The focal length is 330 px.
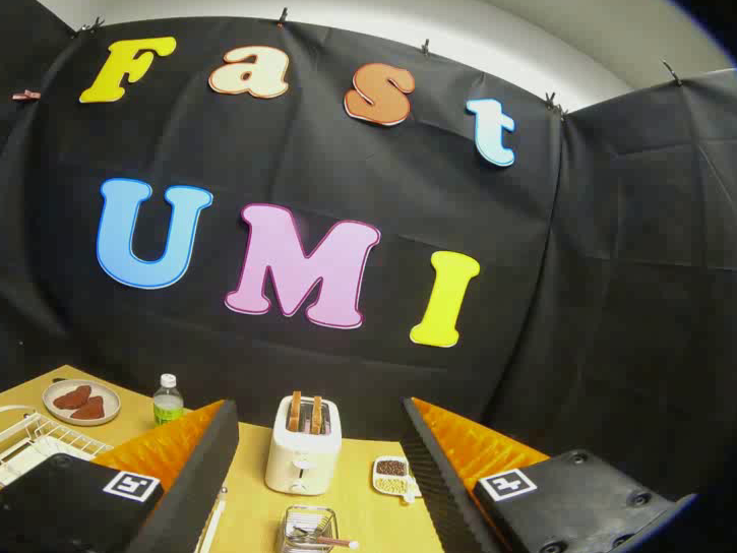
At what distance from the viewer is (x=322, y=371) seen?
2.724 feet

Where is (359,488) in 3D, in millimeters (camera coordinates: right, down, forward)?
(-1, 489, 542)

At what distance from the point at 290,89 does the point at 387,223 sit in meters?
0.505

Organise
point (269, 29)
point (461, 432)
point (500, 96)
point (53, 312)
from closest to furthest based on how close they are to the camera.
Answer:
point (461, 432)
point (53, 312)
point (269, 29)
point (500, 96)

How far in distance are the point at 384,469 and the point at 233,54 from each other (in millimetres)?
1303

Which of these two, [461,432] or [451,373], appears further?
[451,373]

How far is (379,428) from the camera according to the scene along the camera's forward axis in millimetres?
889

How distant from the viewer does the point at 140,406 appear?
1.957 feet

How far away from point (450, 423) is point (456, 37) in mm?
1375

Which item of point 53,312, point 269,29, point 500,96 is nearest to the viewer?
point 53,312

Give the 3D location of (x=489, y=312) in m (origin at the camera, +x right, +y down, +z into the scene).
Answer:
(0.369, 0.124, 0.959)

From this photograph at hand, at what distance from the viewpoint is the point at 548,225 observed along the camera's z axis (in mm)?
1009

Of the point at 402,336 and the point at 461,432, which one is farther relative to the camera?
the point at 402,336

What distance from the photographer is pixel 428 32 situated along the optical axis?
0.866 metres

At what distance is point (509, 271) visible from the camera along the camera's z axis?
38.22 inches

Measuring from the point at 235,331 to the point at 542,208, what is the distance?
1.034m

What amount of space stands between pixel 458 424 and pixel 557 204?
45.47 inches

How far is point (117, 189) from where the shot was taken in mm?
654

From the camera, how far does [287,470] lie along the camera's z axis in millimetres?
454

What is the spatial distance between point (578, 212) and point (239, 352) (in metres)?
1.143

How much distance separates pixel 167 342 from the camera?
71.6cm

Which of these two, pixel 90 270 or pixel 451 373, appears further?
pixel 451 373

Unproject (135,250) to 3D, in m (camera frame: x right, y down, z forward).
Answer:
(-0.576, -0.074, 0.683)
